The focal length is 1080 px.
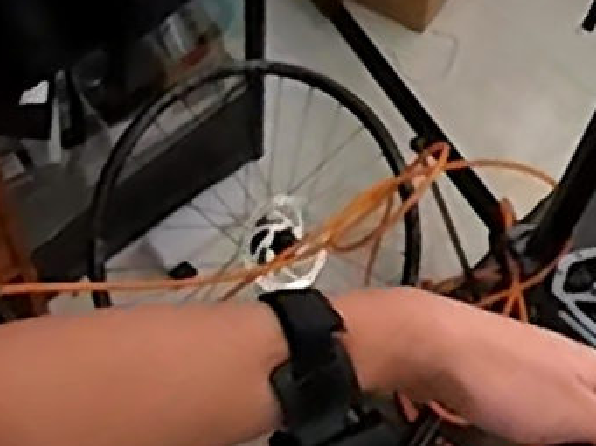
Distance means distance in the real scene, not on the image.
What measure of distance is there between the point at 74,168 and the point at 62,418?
1143 millimetres

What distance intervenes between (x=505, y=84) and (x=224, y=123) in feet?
2.804

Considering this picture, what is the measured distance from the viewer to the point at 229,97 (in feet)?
5.640

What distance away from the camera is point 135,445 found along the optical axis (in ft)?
1.518

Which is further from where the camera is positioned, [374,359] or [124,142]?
[124,142]

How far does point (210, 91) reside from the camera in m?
1.689

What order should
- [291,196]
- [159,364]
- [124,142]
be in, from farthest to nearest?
1. [291,196]
2. [124,142]
3. [159,364]

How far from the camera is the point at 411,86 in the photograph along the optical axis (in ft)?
7.211

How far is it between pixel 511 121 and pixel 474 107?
0.086 meters

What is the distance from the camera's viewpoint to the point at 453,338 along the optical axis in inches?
19.16

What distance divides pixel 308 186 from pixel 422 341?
1.175 m

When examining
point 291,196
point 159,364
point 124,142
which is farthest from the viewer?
point 291,196

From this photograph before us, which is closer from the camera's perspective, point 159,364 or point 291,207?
point 159,364

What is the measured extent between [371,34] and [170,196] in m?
0.622

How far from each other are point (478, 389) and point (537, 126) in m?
1.948

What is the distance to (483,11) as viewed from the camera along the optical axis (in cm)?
233.5

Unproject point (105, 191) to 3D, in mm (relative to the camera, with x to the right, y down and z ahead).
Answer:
(-272, -45, 1541)

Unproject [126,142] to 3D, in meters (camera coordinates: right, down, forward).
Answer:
(-0.237, -0.111, 1.498)

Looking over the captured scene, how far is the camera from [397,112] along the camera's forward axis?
7.563 feet

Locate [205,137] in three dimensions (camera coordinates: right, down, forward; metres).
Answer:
(-0.149, -0.138, 1.735)

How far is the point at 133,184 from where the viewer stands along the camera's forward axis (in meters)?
1.713

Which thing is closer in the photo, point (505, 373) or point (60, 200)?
point (505, 373)

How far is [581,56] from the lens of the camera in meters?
2.277
